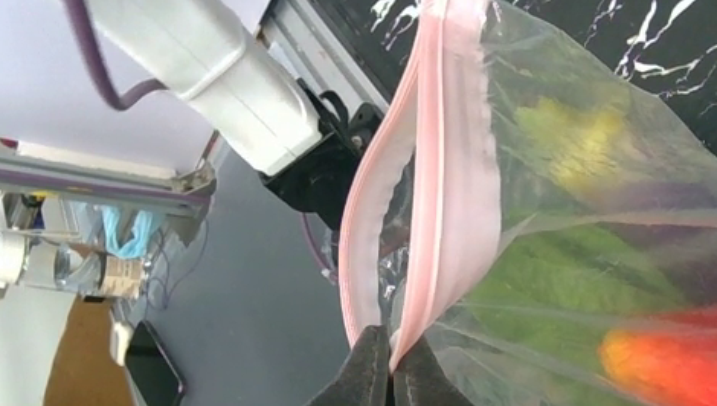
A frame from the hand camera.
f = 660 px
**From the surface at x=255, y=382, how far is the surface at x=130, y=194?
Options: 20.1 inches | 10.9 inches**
10.9 inches

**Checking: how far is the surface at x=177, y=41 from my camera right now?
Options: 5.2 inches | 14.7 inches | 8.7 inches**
14.7 inches

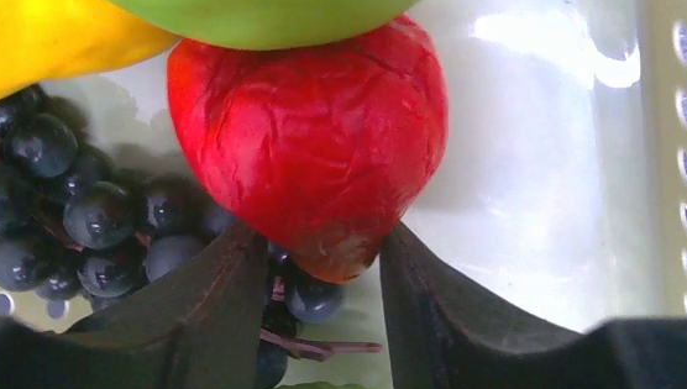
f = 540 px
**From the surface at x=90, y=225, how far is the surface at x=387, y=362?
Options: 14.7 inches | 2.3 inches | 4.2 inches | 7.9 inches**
4.2 inches

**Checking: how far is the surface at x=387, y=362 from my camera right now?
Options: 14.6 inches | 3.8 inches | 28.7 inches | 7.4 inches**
7.4 inches

